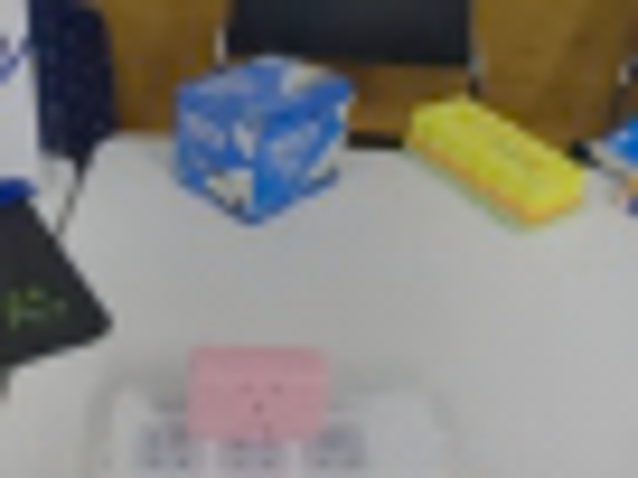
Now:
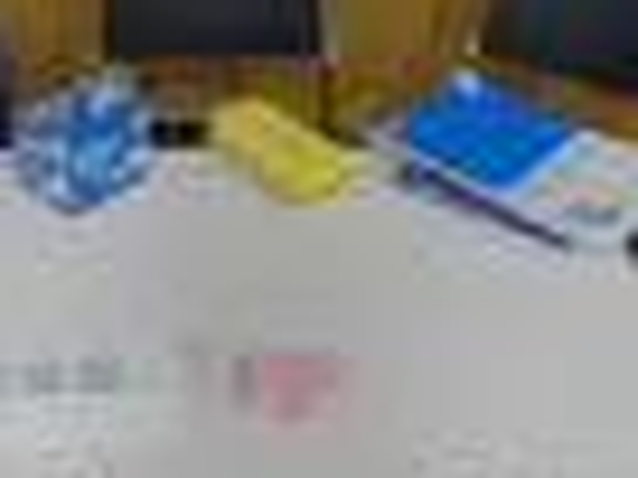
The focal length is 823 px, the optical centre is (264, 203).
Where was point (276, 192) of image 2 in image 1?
[503, 210]
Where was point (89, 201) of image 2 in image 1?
[270, 207]
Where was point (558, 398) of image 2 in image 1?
out of view
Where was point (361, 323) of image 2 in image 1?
[628, 377]
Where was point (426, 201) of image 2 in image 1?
out of view
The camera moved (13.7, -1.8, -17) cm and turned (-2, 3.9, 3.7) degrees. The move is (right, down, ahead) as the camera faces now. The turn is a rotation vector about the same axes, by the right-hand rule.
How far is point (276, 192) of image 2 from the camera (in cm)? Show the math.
In image 1: (503, 210)
Lens distortion: too large to triangulate
Depth by eye ≈ 85.8 cm
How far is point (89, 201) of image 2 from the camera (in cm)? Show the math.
In image 1: (270, 207)
Lens distortion: small
Without the rotation = (270, 207) rotated by (2, -3.9, -3.7) degrees = (213, 180)
Parallax in x = 213 - 89 = 124 px
Pixels from centre = 213 - 264 = -51 px
Depth = (focal length · move right - pixels from centre · move ahead) / parallax = (823 · 13.7 - (-51) · (-17)) / 124 = (11275.1 - 867) / 124 = 10408.1 / 124 = 83.9 cm
